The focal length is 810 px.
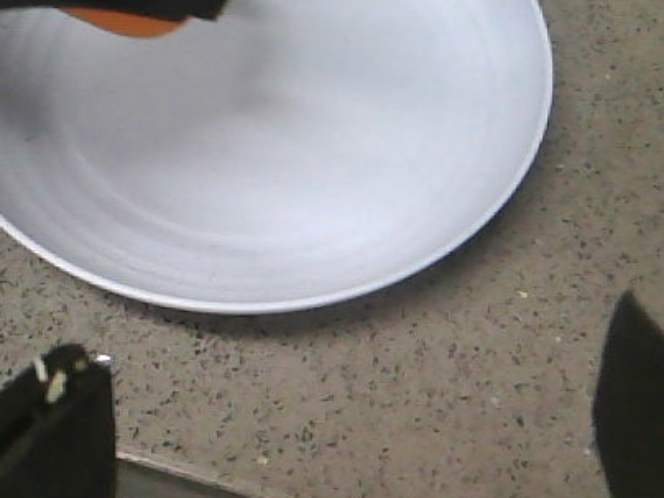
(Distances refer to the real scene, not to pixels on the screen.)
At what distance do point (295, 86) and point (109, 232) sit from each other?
0.095m

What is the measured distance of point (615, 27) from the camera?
1.153 feet

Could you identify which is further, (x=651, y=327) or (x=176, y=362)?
(x=176, y=362)

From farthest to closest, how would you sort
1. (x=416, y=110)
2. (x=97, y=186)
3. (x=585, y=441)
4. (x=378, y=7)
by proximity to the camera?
1. (x=378, y=7)
2. (x=416, y=110)
3. (x=97, y=186)
4. (x=585, y=441)

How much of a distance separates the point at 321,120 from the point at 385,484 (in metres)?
0.135

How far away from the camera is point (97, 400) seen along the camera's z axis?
112mm

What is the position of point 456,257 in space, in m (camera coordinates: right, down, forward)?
(0.045, 0.003, 0.294)

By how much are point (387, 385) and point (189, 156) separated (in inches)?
4.38

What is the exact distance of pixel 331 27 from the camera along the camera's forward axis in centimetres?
33.4

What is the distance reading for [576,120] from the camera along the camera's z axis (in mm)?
326

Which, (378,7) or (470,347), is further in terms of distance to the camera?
(378,7)

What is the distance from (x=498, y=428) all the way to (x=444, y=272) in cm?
5.6

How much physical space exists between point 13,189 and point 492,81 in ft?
0.593

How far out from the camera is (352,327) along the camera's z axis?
27.8cm

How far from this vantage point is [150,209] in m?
0.290

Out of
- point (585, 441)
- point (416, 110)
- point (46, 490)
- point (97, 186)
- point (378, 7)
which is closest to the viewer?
point (46, 490)

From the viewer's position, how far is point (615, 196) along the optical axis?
1.016 ft

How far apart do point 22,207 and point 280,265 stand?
8.7 cm

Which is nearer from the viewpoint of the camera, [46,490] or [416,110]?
[46,490]

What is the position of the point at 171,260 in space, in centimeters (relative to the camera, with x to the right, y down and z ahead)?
(-5.5, 0.4, 27.7)

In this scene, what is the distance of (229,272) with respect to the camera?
276 millimetres

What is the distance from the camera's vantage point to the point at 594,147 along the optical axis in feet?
1.051

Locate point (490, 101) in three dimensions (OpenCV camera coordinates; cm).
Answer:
(6.2, -5.7, 31.0)
